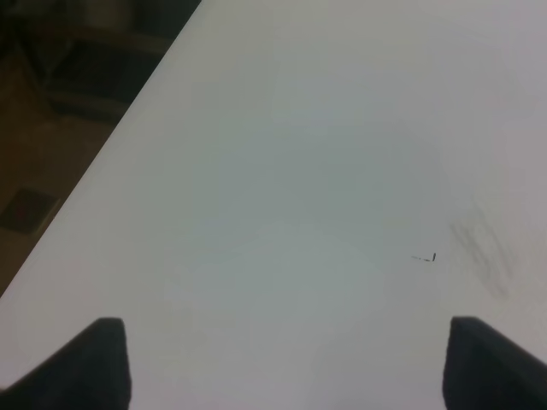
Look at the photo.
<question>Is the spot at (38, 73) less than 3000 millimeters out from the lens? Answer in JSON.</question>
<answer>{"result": true}</answer>
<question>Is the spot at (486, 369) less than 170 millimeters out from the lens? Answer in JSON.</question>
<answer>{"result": true}</answer>
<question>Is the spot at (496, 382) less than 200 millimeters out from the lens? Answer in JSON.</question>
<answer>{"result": true}</answer>
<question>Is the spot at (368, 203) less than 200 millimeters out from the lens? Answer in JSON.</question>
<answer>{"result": false}</answer>
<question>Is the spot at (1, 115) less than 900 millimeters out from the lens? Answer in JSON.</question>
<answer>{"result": false}</answer>
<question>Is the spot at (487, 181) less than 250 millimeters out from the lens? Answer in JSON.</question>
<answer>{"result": false}</answer>
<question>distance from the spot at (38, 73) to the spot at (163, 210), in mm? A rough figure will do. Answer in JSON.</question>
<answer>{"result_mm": 1435}</answer>
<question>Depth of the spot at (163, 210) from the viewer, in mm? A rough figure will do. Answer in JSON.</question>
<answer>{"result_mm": 460}</answer>
